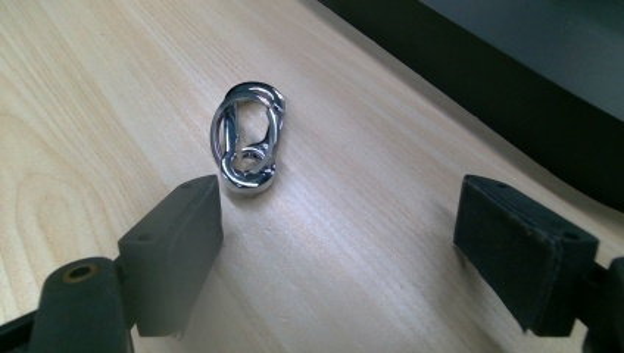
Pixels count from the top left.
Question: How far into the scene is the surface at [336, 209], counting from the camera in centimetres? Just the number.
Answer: 10.8

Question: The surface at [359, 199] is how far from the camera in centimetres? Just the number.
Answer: 11.0

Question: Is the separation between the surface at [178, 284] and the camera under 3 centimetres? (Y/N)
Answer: N

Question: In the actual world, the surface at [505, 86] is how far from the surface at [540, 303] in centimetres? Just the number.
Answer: 7.6

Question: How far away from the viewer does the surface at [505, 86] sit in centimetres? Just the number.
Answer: 10.9

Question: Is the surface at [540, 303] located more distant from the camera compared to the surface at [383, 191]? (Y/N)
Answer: N

